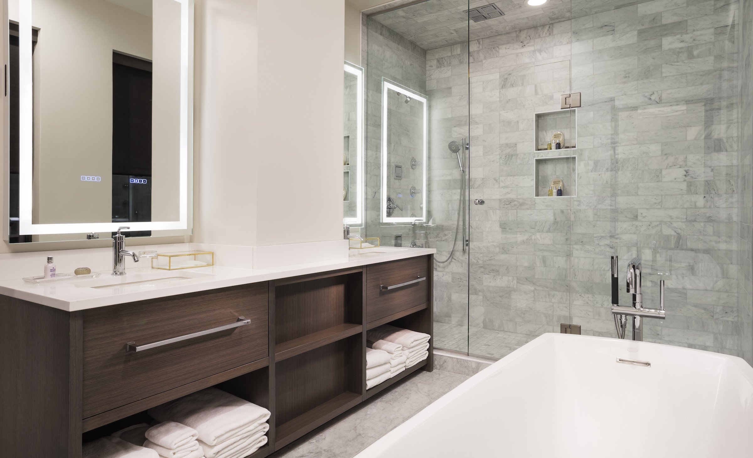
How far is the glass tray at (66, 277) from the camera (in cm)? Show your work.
Edge pixels: (24, 281), (98, 273)
Physical size ≈ 27.7 cm
Size in pixels = √((98 − 24)² + (281 − 273)²) = 74 px
Focal length ≈ 440 px
Depth = focal length × physical size / size in pixels = 440 × 27.7 / 74 = 164.7 cm
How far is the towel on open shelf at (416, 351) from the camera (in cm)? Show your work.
Edge pixels: (408, 354), (429, 345)
Physical size ≈ 14.8 cm
Size in pixels = √((429 − 408)² + (354 − 345)²) = 23 px
Depth = focal length × physical size / size in pixels = 440 × 14.8 / 23 = 283.1 cm
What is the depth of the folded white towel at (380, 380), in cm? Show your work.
Edge pixels: (366, 385), (390, 373)
Physical size ≈ 15.6 cm
Size in pixels = √((390 − 366)² + (385 − 373)²) = 27 px
Depth = focal length × physical size / size in pixels = 440 × 15.6 / 27 = 254.2 cm
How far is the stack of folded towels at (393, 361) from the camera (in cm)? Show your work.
Edge pixels: (366, 356), (407, 356)
Physical size ≈ 25.5 cm
Size in pixels = 407 − 366 = 41 px
Depth = focal length × physical size / size in pixels = 440 × 25.5 / 41 = 273.7 cm
